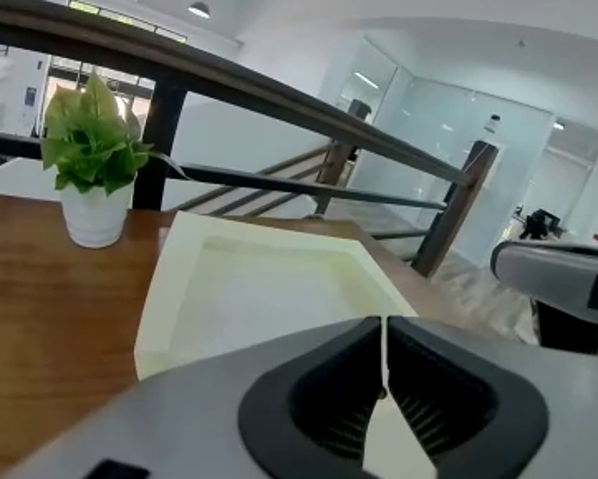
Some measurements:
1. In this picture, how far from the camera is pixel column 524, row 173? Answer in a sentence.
That's 228 cm.
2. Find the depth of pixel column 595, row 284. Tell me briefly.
About 7 cm.
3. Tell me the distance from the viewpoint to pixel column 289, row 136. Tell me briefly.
224 cm or so.
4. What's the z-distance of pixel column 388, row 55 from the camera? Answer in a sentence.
The depth is 309 cm.
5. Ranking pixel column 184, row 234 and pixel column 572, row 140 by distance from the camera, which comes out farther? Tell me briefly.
Pixel column 572, row 140, by depth.
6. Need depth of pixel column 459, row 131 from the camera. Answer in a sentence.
It's about 291 cm away.
